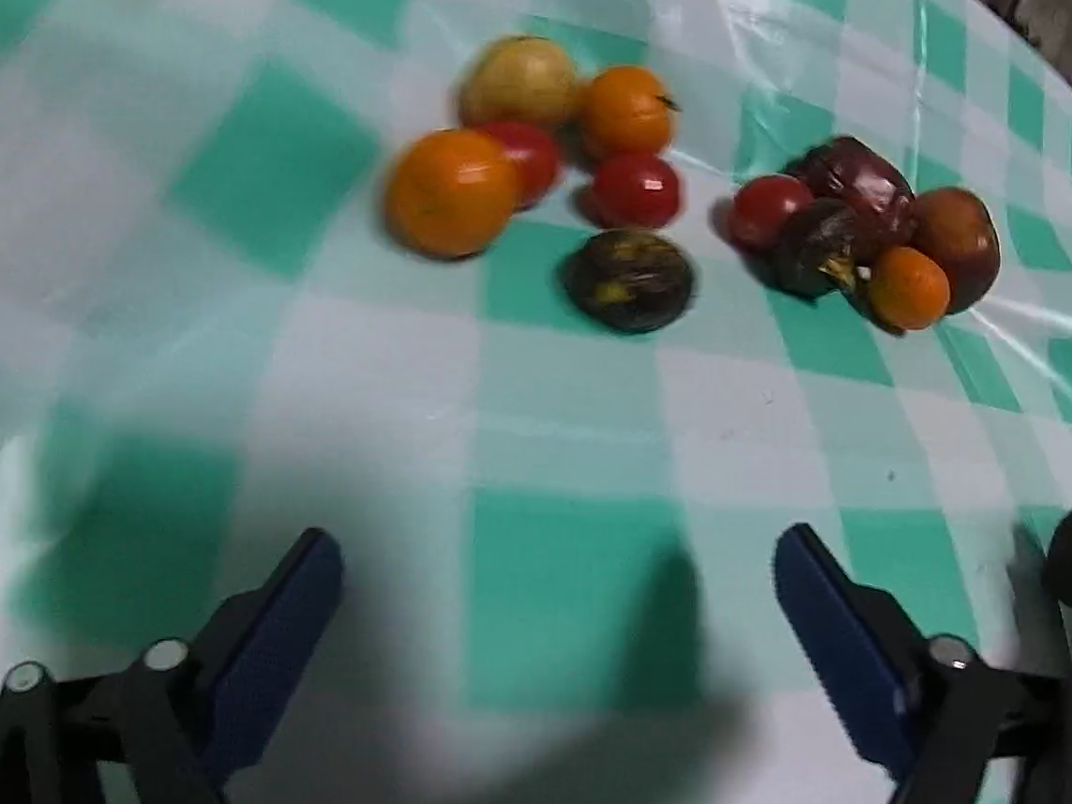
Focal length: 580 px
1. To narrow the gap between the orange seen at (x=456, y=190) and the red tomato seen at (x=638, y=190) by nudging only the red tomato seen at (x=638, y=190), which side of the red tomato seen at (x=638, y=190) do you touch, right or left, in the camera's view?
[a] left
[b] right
b
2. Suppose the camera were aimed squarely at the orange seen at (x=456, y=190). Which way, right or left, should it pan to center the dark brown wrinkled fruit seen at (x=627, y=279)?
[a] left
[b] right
b
